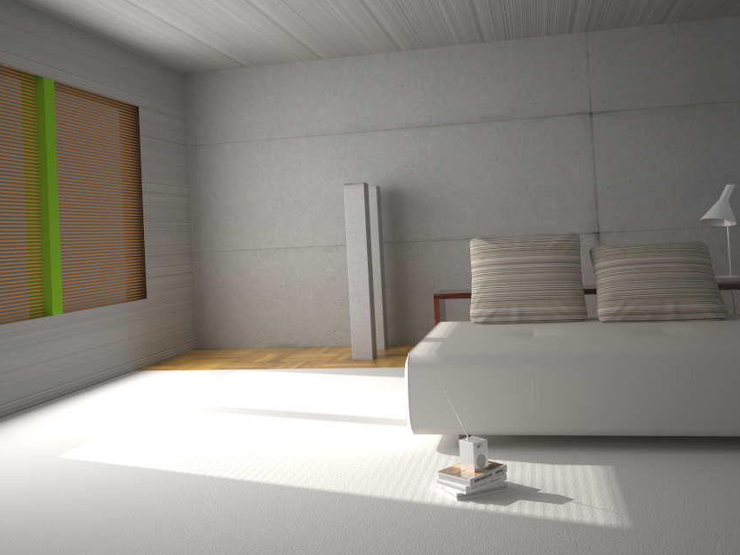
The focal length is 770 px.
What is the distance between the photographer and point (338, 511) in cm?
338

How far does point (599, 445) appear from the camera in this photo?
417 cm

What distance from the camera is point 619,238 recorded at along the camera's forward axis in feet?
25.4

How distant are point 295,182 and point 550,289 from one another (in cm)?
390

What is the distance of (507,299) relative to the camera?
532cm

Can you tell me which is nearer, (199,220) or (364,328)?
(364,328)

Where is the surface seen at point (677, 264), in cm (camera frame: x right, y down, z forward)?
(205, -9, 516)

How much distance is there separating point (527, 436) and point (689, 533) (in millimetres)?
1482

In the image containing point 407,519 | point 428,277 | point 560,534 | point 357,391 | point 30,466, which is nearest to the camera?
point 560,534

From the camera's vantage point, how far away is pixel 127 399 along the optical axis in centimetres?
606

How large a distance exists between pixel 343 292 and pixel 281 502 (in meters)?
4.93

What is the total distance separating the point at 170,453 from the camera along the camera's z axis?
4420 mm

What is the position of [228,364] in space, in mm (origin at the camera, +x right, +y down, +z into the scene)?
(-1372, 839, 7521)

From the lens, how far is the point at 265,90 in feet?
27.6

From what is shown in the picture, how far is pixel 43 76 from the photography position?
6.09m

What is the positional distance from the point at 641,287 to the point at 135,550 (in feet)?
11.6

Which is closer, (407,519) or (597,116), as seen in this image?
(407,519)

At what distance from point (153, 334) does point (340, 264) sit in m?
2.08

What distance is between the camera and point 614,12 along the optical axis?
7003 millimetres

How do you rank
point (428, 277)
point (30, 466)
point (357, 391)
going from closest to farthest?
1. point (30, 466)
2. point (357, 391)
3. point (428, 277)

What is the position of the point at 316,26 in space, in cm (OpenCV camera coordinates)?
(-50, -233, 694)

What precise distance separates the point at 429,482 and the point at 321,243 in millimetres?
4947

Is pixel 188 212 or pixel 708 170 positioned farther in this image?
pixel 188 212
